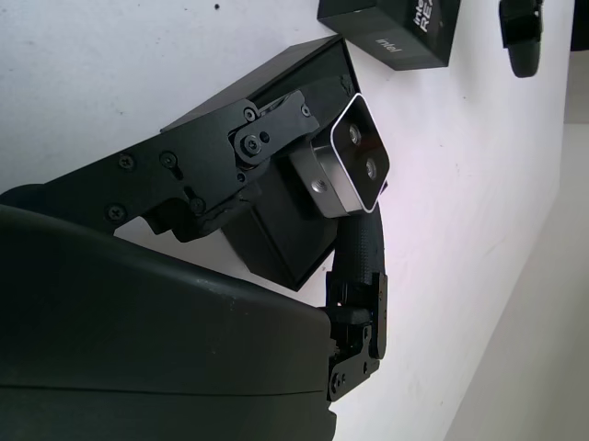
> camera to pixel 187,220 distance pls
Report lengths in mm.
84
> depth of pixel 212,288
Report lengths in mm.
67
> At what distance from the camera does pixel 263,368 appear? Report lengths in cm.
7.6
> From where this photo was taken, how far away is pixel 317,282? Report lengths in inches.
9.3
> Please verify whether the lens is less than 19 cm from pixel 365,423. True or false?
false
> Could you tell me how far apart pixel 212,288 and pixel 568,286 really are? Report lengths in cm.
69.7
